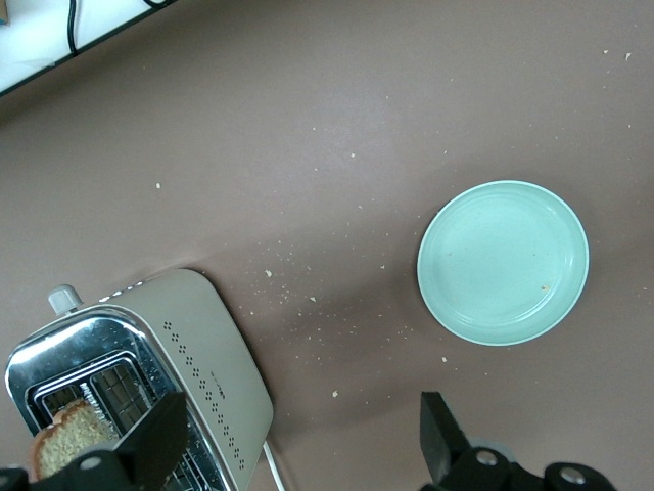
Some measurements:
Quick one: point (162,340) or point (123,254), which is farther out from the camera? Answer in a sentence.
Of point (123,254) and point (162,340), the one with the larger depth is point (123,254).
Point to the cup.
No cup in view, so I can't say.
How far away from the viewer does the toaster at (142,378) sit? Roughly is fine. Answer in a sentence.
The distance from the camera to the toaster at (142,378) is 14 inches.
